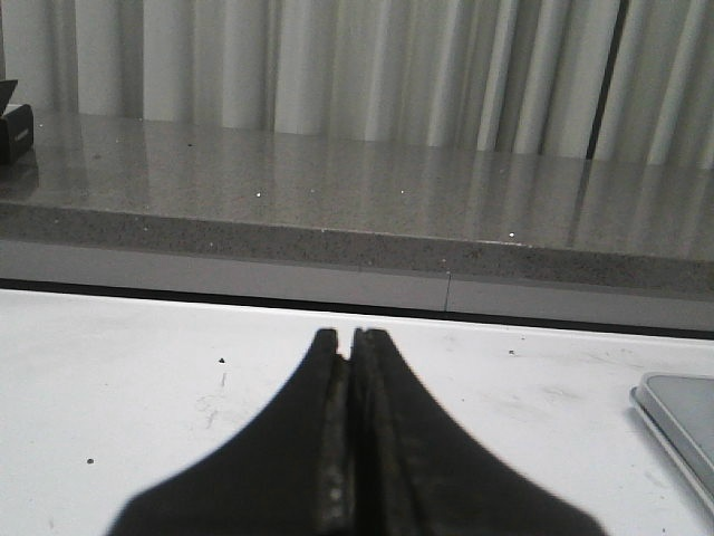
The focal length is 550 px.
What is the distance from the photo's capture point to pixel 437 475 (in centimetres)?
6.7

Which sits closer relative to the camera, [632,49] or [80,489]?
[80,489]

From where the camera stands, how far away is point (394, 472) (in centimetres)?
7.0

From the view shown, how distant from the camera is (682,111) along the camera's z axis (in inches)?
45.94

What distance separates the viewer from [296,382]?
0.316 feet

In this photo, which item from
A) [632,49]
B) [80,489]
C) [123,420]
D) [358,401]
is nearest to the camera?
[358,401]

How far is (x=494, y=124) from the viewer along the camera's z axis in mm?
1156

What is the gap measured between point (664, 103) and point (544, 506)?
1282 mm

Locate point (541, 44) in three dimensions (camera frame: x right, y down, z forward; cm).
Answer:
(37.0, -40.0, 110.8)

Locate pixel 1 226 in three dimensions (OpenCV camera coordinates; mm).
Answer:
(-366, -18, 567)

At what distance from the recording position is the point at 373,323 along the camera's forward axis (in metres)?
0.581

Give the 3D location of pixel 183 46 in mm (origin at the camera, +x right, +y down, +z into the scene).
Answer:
(-347, -392, 1098)

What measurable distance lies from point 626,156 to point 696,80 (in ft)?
0.647

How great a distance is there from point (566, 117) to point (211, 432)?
101.8 cm

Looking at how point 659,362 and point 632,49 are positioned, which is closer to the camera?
point 659,362

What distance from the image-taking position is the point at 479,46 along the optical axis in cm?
112.3

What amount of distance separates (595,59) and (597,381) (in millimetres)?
819

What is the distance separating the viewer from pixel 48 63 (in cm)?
109.8

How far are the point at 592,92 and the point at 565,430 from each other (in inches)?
34.96

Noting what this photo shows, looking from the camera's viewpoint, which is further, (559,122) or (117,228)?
(559,122)

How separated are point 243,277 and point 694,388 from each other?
0.427m

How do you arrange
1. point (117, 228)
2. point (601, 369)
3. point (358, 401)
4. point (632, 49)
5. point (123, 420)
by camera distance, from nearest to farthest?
point (358, 401), point (123, 420), point (601, 369), point (117, 228), point (632, 49)

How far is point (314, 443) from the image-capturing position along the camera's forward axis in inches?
2.87
